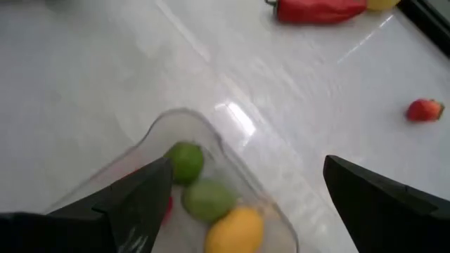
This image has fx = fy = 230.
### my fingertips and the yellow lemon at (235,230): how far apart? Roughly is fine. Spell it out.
fifteen centimetres

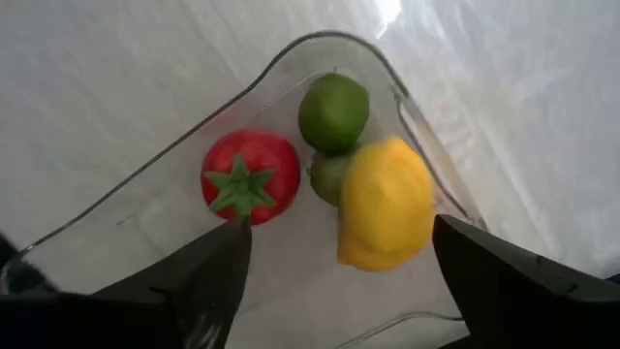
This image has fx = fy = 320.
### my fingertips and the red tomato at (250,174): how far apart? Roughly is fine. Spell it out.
ten centimetres

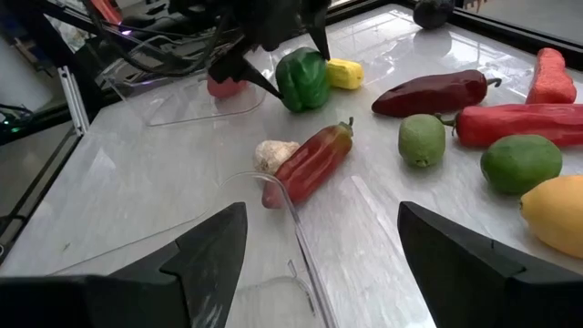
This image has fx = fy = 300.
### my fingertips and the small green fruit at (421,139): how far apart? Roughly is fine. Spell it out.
twenty centimetres

